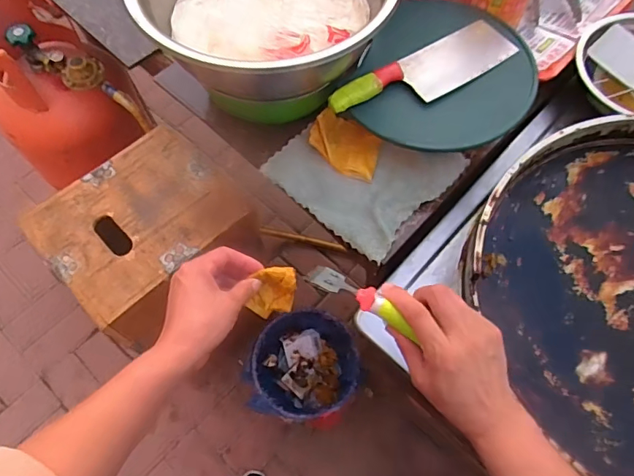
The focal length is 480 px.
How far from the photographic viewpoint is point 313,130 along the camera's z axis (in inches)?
30.09

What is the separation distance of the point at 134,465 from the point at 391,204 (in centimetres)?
100.6

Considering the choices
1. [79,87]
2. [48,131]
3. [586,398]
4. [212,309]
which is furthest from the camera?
[48,131]

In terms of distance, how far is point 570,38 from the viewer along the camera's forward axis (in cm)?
87.9

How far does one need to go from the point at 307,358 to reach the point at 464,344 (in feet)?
2.79

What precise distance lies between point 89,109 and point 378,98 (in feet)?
2.37

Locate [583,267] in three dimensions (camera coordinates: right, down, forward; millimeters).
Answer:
(380, 42, 677)

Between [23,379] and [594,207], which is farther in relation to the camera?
[23,379]

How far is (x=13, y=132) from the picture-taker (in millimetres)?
1112

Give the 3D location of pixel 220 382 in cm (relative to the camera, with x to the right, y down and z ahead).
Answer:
(-26.6, 39.6, 130.5)

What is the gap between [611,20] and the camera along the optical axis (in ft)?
2.78

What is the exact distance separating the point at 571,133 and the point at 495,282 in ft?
0.84

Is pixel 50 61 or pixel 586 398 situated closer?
pixel 586 398

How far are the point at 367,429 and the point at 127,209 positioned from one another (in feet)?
2.87

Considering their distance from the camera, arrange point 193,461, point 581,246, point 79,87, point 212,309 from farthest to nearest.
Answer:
point 193,461, point 79,87, point 581,246, point 212,309

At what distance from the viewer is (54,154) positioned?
1168 millimetres

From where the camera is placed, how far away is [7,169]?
1633 millimetres

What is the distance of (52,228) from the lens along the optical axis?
2.593 ft

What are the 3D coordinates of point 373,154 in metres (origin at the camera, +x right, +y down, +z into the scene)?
(0.089, -0.131, 0.747)

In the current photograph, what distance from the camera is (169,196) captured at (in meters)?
0.81

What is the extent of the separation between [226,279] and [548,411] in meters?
0.45

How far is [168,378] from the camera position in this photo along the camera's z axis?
0.39 metres

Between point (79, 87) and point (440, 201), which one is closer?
point (440, 201)
